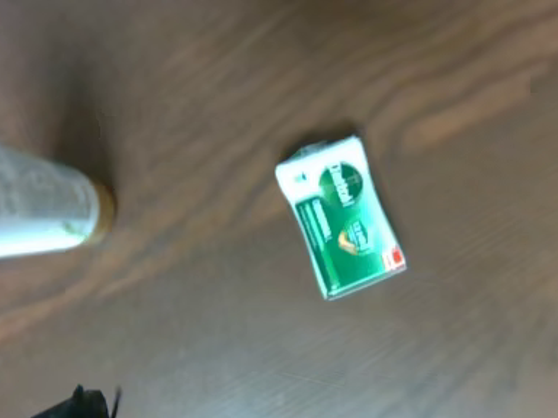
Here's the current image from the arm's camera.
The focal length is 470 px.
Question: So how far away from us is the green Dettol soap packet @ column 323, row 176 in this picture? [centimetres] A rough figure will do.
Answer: approx. 28 cm

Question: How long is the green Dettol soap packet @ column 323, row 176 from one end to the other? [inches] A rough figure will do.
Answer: approx. 4 in

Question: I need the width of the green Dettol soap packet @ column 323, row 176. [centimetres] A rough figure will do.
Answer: approx. 5 cm

